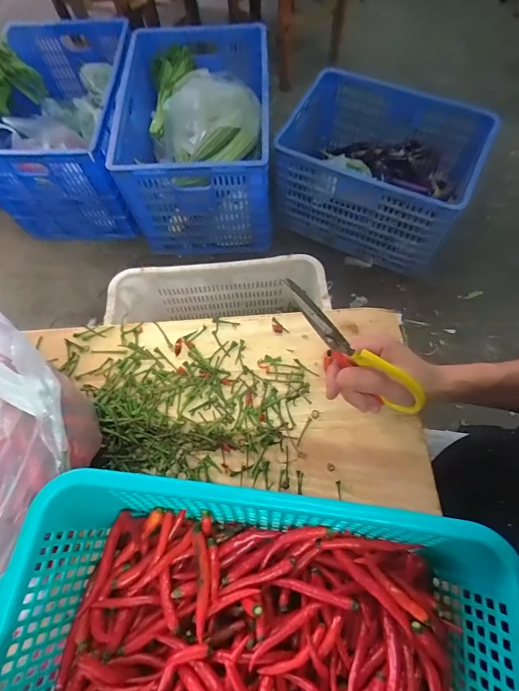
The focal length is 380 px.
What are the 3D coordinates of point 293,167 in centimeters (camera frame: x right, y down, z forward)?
(10.7, -55.5, 116.9)

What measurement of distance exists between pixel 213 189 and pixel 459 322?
0.91m

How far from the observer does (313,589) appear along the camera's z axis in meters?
0.31

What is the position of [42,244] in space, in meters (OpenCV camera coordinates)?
(-0.864, -0.404, 1.492)

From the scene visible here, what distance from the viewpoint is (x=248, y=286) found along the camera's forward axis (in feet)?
3.79

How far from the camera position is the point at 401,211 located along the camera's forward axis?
111.6cm

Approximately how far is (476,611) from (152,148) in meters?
1.61

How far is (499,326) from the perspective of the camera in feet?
4.12

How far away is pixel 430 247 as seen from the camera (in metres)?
1.19

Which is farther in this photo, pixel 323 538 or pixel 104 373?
pixel 104 373

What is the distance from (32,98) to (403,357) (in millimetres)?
1633

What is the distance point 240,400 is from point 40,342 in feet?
0.89

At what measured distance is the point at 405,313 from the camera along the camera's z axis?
4.260ft

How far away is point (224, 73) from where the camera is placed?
1430mm

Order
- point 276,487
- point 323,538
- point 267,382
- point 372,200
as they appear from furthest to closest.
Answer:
point 372,200, point 267,382, point 276,487, point 323,538

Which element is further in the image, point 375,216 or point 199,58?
point 199,58

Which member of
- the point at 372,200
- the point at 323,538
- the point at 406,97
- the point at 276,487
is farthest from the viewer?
the point at 406,97

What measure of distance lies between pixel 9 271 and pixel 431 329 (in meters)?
1.61

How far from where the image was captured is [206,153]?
4.074 feet

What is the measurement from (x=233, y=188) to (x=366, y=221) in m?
0.44

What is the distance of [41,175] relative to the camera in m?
1.22

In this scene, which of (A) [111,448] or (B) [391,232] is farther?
(B) [391,232]

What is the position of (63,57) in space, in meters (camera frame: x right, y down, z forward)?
(-0.771, -1.137, 1.480)
